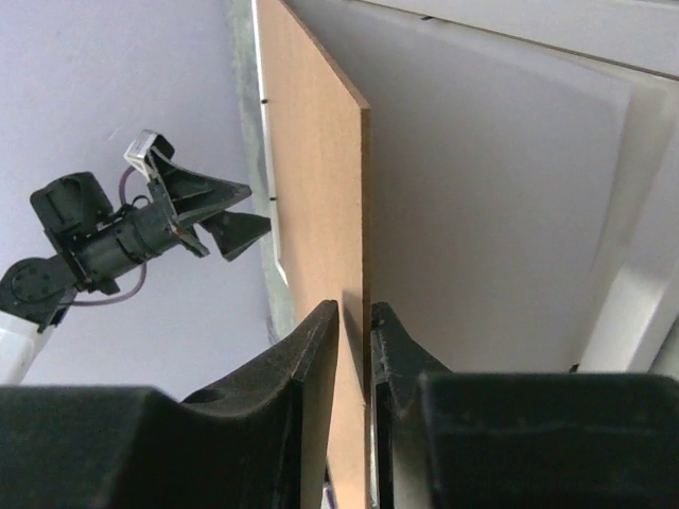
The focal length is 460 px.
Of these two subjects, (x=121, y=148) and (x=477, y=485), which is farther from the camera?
(x=121, y=148)

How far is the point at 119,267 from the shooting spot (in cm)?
53.9

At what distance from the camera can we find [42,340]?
511 millimetres

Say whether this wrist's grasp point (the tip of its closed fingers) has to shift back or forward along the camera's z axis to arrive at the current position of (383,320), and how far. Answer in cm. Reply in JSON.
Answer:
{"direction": "back", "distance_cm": 3.0}

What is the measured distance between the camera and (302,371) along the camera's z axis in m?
0.09

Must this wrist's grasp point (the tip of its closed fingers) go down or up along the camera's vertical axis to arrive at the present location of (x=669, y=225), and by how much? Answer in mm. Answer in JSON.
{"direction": "up", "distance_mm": 27}

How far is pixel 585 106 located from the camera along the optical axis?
148 millimetres

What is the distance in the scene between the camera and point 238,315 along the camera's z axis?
0.81 metres

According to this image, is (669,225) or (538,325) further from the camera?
(538,325)

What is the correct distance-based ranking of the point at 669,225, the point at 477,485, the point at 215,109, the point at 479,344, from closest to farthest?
the point at 477,485
the point at 669,225
the point at 479,344
the point at 215,109

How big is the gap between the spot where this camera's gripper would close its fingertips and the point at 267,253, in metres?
0.59

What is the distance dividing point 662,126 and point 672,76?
0.045 feet

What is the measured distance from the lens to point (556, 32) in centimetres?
15.2

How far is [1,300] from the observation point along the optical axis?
0.49 metres

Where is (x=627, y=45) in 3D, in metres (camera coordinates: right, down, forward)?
(0.086, -0.063, 0.130)

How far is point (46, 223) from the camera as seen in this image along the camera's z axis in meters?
0.52

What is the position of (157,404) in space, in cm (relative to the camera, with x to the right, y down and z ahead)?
(-1.3, 1.1, 3.5)

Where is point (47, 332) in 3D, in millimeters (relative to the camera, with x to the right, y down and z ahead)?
(-314, 84, 515)

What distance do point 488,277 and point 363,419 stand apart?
109 mm

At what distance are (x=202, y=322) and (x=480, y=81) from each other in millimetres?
688

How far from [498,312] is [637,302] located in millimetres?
73

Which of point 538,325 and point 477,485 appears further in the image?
point 538,325

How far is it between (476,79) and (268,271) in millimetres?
590

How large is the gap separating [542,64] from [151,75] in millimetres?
608

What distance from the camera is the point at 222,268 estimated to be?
771mm

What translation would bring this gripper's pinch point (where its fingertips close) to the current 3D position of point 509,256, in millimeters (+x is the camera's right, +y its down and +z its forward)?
(71, -17, 50)

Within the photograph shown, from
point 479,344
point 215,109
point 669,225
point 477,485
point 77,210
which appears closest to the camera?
point 477,485
